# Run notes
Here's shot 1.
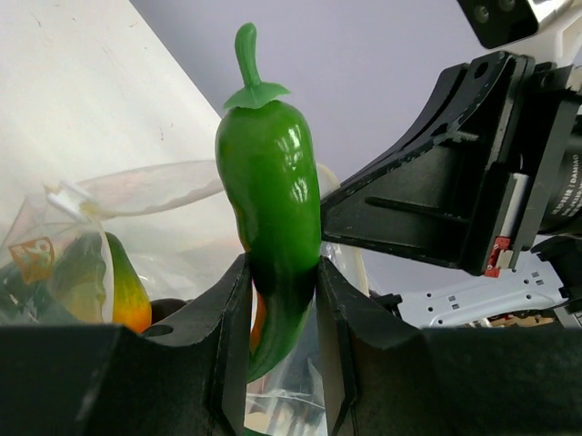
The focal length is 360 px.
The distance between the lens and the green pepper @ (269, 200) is 11 cm.
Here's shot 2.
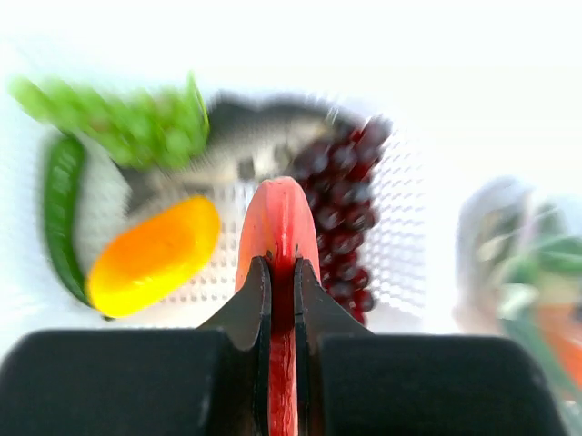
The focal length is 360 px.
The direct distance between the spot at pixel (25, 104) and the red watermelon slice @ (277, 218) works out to 25 cm.
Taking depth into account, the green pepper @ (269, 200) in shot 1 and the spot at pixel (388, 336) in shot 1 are 5 cm apart.
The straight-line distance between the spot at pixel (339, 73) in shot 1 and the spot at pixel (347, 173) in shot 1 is 19 cm.
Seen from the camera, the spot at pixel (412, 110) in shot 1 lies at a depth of 63 cm.
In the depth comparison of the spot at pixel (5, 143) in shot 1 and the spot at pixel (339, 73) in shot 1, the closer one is the spot at pixel (5, 143) in shot 1.
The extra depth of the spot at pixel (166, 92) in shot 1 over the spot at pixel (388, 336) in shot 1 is 49 cm.
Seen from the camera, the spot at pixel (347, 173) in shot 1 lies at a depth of 71 cm.
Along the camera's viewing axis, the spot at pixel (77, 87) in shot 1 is 42 cm out.
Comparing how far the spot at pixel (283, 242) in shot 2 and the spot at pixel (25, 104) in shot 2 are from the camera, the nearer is the spot at pixel (283, 242) in shot 2.
